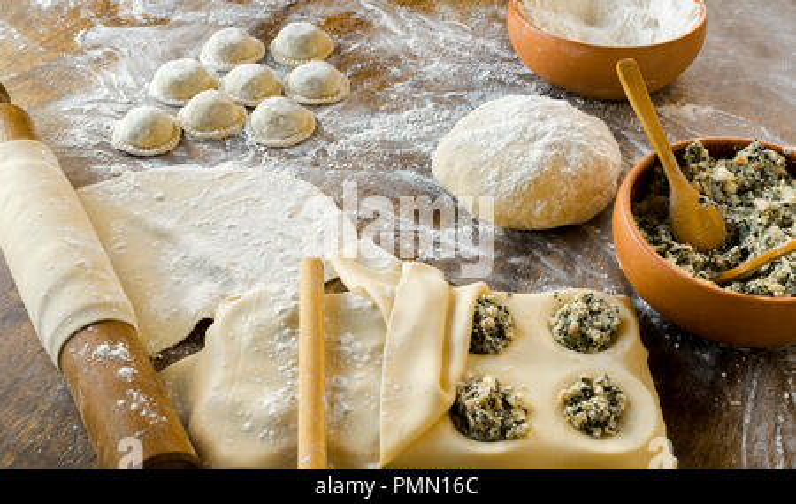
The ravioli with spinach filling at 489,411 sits 63.3 cm from the camera.
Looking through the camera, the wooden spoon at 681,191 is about 71.5 cm away.
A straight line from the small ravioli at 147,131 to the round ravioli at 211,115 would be 5.6 cm long.
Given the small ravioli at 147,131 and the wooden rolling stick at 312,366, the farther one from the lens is the small ravioli.
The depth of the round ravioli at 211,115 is 89.0 cm.
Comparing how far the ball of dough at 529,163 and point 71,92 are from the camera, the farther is point 71,92.
